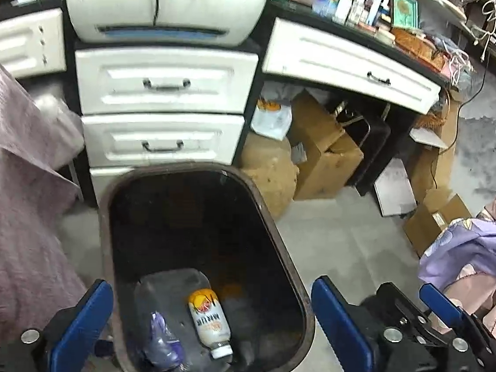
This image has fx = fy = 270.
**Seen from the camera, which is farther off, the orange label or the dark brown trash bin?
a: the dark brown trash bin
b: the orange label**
b

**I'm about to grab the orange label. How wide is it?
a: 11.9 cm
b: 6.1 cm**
b

